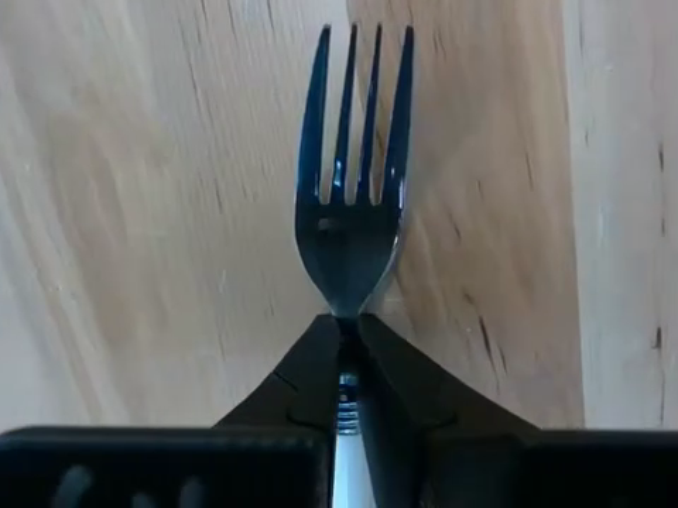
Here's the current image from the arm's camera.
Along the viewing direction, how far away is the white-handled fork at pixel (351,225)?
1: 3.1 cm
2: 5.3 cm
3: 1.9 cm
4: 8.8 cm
4
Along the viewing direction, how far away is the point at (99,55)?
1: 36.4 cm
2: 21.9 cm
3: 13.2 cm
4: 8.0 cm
4
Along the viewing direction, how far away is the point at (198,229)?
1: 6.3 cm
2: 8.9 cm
2
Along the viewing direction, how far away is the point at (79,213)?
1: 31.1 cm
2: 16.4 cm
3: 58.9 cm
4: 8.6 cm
4
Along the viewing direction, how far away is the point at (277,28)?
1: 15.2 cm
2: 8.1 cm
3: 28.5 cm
2
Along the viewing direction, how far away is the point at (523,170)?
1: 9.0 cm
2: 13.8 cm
1
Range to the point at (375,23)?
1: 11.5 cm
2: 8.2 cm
2
